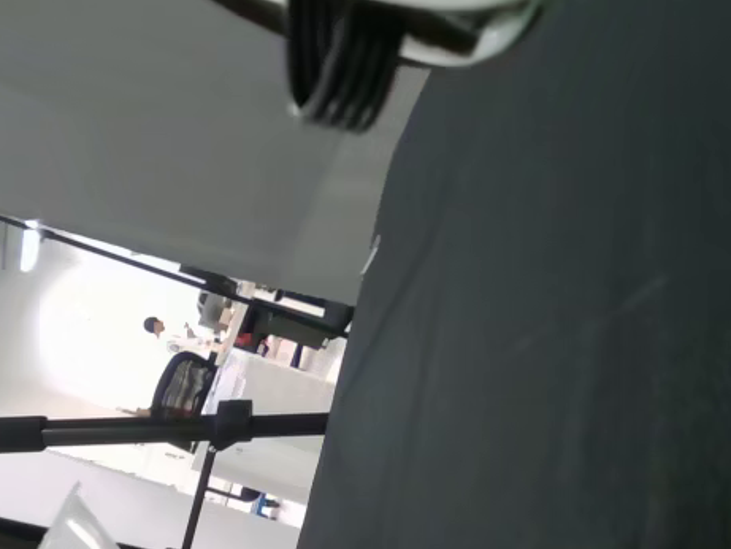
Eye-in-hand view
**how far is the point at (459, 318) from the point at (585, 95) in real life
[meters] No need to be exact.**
approx 0.13m

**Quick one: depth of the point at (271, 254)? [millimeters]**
The depth is 2050mm.

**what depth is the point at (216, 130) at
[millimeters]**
The camera is 1720mm from the point at (216, 130).

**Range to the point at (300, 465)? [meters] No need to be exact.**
About 2.89m.

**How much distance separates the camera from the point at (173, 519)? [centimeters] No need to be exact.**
The depth is 262cm.

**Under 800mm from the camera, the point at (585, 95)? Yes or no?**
Yes.

